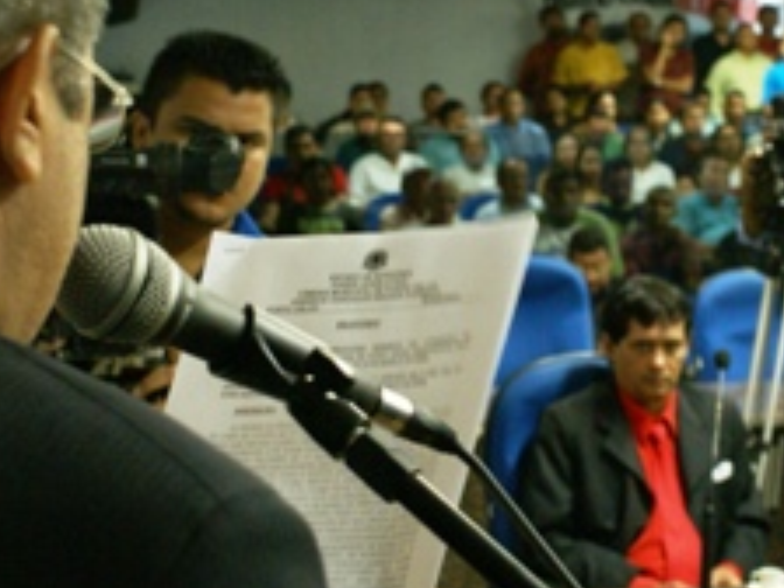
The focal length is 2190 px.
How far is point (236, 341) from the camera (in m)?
0.97
